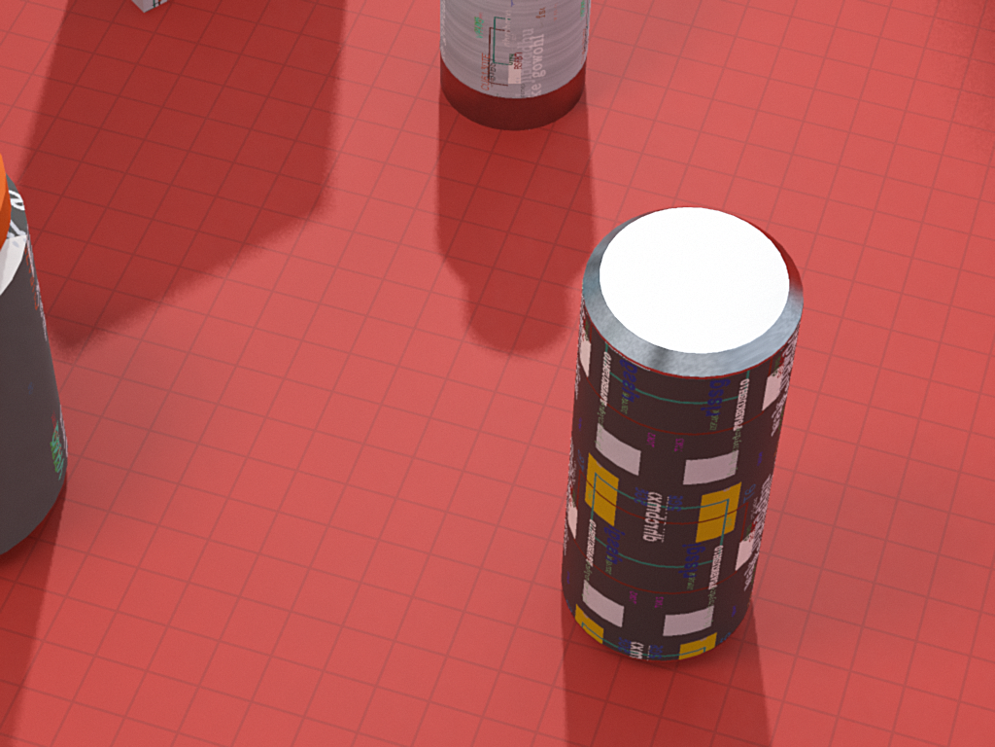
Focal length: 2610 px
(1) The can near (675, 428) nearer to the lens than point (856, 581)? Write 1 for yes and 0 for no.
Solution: 1
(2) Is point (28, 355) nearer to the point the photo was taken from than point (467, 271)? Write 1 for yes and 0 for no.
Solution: 1
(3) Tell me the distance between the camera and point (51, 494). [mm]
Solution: 729mm.
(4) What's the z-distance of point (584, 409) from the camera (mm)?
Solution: 645mm.
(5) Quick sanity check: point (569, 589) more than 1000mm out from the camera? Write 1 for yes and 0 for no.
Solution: 0
